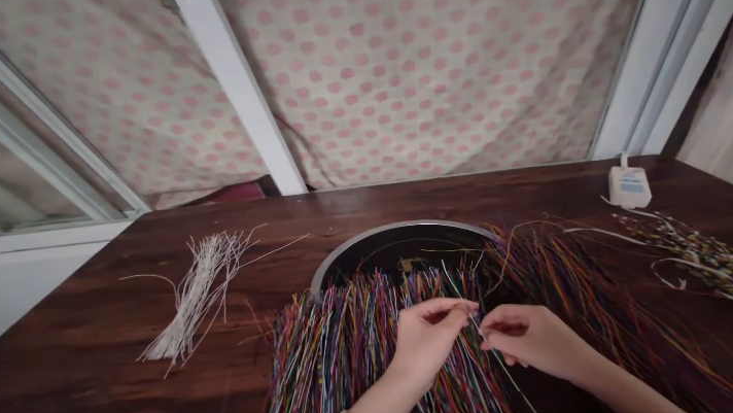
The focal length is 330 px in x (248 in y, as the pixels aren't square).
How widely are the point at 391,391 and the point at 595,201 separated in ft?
1.734

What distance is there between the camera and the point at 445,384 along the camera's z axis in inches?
12.41

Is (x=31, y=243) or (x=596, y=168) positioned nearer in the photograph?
(x=596, y=168)

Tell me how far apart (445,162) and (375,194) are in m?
0.209

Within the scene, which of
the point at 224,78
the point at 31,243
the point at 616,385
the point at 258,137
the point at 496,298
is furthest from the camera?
the point at 31,243

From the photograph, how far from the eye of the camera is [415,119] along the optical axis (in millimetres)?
715

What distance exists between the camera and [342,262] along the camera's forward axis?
1.701ft

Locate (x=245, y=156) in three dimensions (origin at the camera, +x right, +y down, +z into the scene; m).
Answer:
(-0.270, -0.151, 0.764)

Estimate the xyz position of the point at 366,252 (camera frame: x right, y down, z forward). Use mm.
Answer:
(1, 98, 530)

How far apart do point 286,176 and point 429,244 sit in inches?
15.34

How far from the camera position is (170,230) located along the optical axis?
27.62 inches

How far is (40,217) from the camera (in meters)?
0.957

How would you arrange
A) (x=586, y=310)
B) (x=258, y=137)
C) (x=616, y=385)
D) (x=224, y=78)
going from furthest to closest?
(x=258, y=137), (x=224, y=78), (x=586, y=310), (x=616, y=385)

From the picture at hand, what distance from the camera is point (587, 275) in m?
0.402

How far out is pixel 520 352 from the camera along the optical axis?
0.287 meters

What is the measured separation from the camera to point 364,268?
49.4 cm

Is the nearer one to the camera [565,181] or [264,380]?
[264,380]

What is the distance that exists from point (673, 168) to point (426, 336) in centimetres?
75.1

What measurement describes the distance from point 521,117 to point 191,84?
0.696 metres

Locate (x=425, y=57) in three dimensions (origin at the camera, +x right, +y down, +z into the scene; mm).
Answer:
(116, -385, 625)

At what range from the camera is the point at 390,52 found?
0.614m

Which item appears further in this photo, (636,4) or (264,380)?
(636,4)

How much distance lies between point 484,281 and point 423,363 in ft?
0.632
